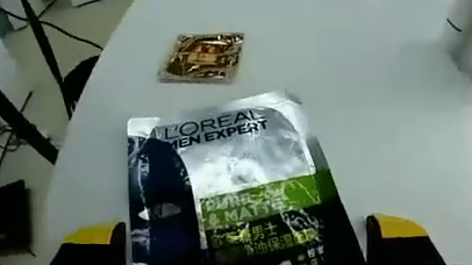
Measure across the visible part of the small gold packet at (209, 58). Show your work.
Real size ≈ 6.3 cm
Edge pixels: (167, 58), (240, 58)
Apparent size = 240 - 167 = 73 px
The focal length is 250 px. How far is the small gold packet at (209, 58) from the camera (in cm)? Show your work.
Distance from the camera = focal length * real size / apparent size = 250 * 6.3 / 73 = 21.6 cm
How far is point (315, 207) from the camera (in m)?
0.117
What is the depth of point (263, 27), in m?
0.225
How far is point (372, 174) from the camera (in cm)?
12.8
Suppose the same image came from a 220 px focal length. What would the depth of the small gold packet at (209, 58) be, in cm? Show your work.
Distance from the camera = focal length * real size / apparent size = 220 * 6.3 / 73 = 19.0 cm
